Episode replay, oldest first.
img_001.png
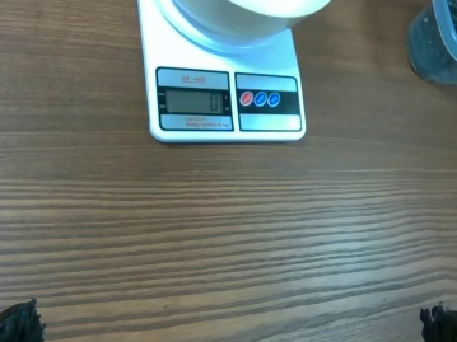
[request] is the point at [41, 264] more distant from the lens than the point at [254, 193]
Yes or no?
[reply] no
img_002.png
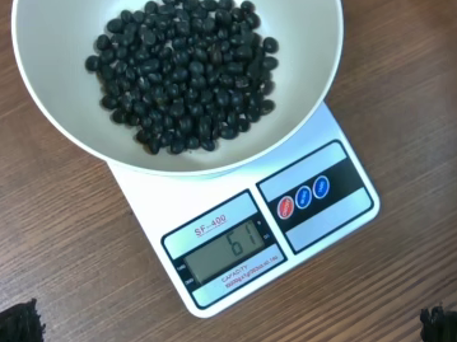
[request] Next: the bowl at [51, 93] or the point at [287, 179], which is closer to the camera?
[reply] the bowl at [51, 93]
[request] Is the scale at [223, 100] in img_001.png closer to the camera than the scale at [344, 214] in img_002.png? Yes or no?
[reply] no
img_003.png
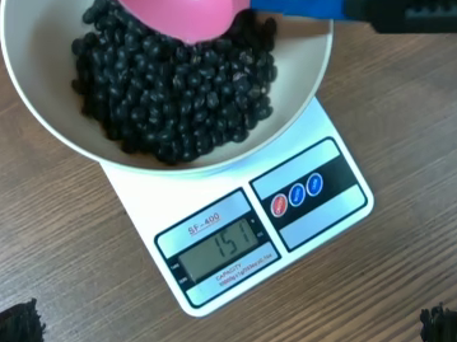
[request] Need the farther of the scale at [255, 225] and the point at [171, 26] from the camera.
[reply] the scale at [255, 225]
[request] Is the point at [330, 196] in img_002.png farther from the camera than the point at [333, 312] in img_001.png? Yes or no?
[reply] no
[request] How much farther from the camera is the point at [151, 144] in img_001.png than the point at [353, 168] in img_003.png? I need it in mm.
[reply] 68 mm
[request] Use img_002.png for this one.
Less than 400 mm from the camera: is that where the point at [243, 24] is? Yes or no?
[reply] yes
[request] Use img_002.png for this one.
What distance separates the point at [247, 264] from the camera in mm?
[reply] ~276 mm
